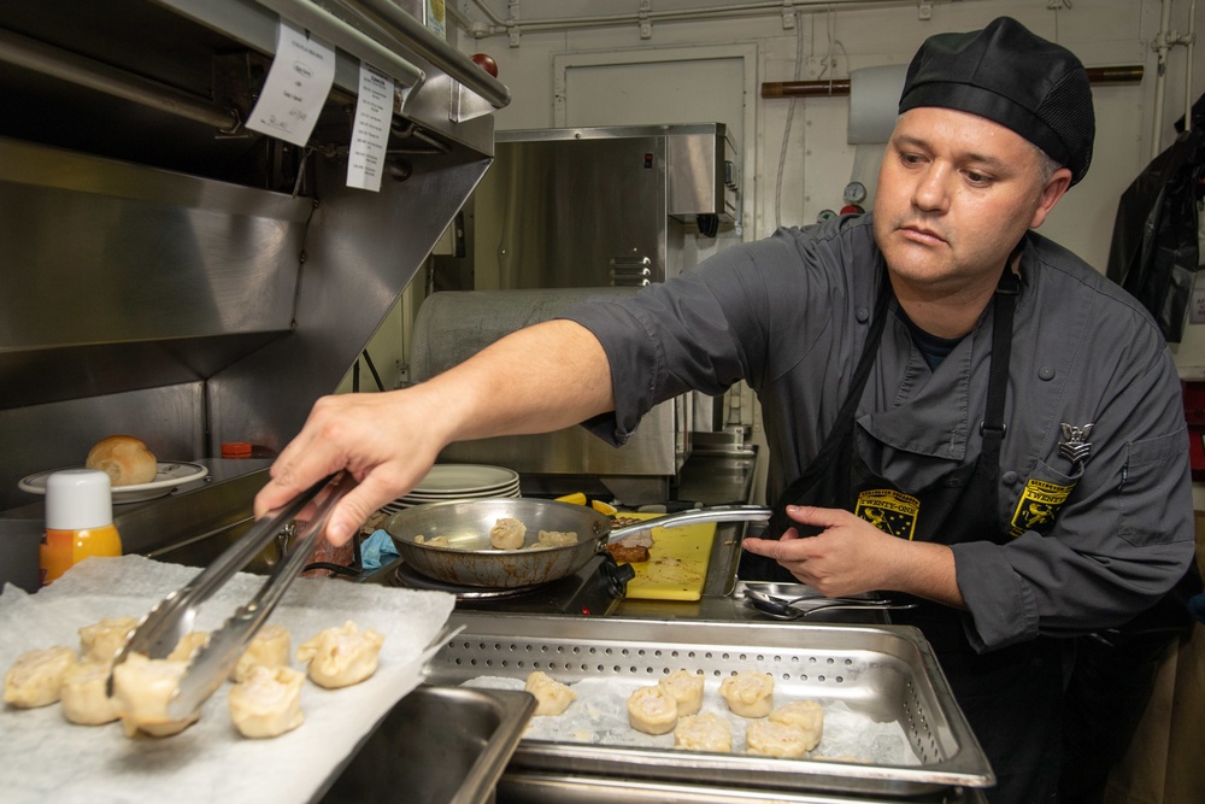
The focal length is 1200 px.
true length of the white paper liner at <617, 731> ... 0.4 meters
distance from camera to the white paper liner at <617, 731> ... 1.1 meters
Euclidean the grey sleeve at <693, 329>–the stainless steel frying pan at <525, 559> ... 0.3 meters
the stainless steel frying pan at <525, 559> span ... 0.4 meters
